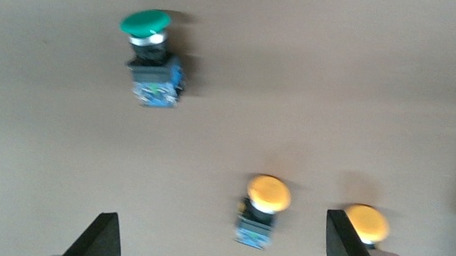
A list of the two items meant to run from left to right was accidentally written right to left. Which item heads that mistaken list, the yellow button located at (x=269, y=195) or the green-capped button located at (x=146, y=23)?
The yellow button
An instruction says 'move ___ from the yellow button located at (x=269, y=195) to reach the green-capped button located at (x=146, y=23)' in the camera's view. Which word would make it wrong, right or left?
Right
